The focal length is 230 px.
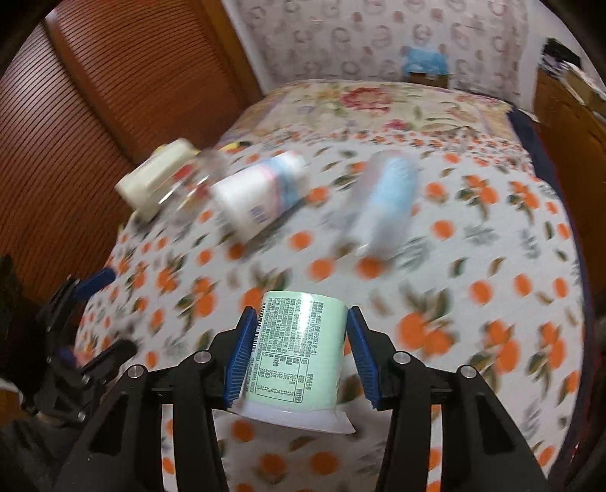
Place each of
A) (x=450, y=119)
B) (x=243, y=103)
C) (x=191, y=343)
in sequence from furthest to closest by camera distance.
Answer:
(x=243, y=103) → (x=450, y=119) → (x=191, y=343)

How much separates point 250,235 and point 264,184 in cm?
4.8

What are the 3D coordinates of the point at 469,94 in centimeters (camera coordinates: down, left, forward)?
(-85.7, -89.1, 76.9)

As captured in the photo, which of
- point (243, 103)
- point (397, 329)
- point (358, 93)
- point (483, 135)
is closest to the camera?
point (397, 329)

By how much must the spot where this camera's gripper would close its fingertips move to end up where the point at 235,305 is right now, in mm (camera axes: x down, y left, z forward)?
(10, 64, 79)

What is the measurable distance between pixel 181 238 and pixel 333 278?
0.212 metres

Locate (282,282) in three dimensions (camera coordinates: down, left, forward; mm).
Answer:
(24, 18, 207)

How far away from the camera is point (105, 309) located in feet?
0.881

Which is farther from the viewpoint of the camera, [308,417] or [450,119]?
[450,119]

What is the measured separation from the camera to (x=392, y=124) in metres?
0.731

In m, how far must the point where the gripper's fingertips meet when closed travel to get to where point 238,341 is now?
0.050

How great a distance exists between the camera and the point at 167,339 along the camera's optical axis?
0.687 feet

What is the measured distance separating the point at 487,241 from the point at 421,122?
0.786 metres

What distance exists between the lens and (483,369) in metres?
0.118

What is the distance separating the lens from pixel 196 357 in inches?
2.90

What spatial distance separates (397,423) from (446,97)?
4.248ft

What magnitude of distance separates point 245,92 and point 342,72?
994 millimetres

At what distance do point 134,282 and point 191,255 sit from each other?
0.118 metres

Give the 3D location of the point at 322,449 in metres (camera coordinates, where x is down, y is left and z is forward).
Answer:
(0.141, -0.015, 0.125)

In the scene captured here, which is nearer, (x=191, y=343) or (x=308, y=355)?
(x=308, y=355)

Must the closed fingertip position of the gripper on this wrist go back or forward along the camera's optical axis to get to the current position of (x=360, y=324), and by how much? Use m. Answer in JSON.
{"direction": "back", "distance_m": 0.029}

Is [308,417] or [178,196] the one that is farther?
[178,196]

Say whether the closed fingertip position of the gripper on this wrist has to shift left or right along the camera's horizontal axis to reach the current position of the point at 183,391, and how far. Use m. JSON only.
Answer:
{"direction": "left", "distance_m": 0.038}

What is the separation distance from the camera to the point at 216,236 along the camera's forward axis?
26.3cm

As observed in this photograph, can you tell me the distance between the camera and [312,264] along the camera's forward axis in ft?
0.681

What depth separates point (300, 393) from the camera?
0.280 ft

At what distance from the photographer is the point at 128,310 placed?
0.820ft
